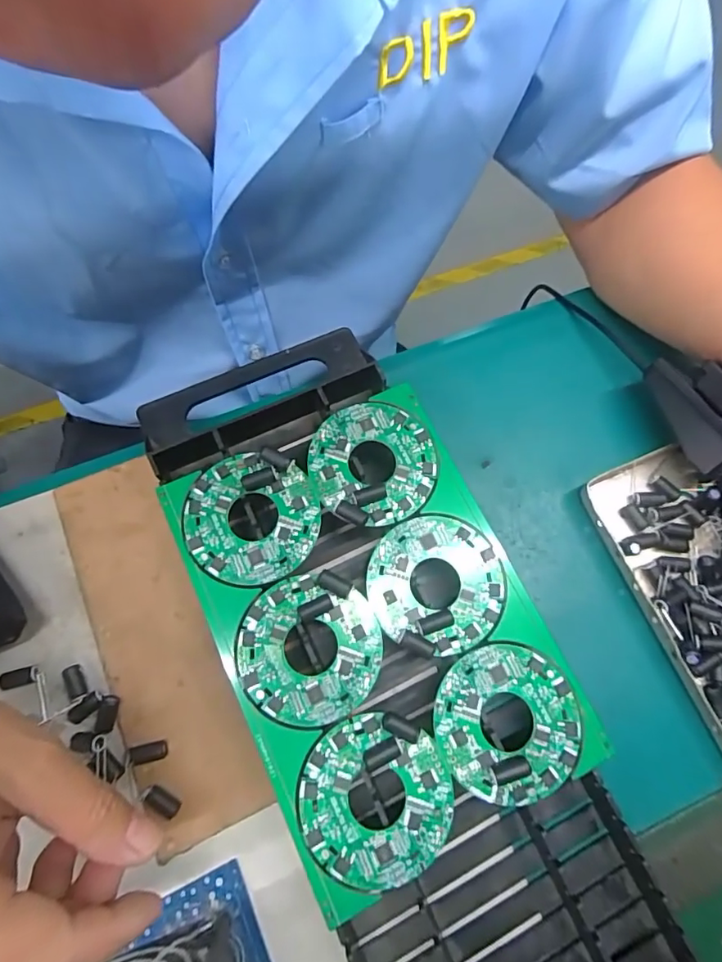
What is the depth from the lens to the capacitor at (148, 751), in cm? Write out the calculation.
Opposite edges: (128, 758), (168, 748)
Actual span parallel to the image plane ≈ 2.1 cm
Span in pixels = √((168 − 128)² + (758 − 748)²) = 41 px
Focal length ≈ 500 px
Distance = focal length × actual span ÷ span in pixels = 500 × 2.1 ÷ 41 = 25.6 cm
